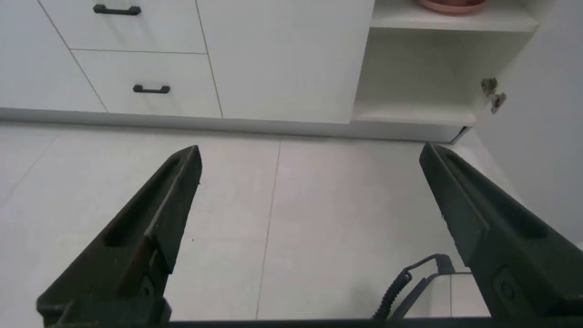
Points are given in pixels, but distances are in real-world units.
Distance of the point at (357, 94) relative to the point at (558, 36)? 46.9 cm
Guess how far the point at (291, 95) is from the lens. 80.9 cm
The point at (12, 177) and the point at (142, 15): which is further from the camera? the point at (12, 177)
